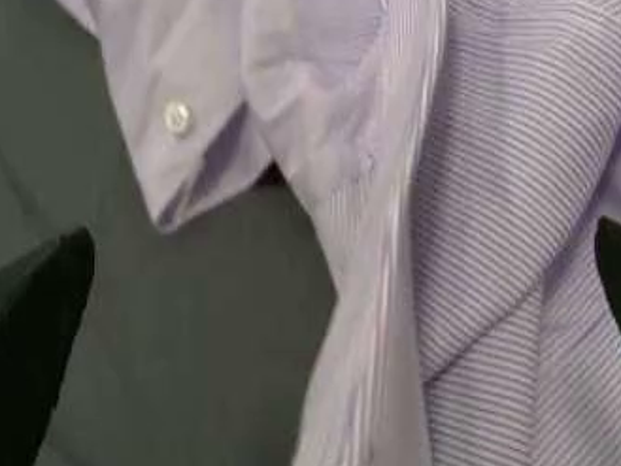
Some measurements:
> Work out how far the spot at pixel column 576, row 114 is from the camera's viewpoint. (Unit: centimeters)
Roughly 20cm
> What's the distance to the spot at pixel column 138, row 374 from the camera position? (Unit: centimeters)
Roughly 23cm
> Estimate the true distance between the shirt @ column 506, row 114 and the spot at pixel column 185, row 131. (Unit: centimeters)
Roughly 12cm
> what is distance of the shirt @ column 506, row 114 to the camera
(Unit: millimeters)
Roughly 204mm
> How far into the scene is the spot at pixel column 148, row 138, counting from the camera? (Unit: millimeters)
Roughly 256mm
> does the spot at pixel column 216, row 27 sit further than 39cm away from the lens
No
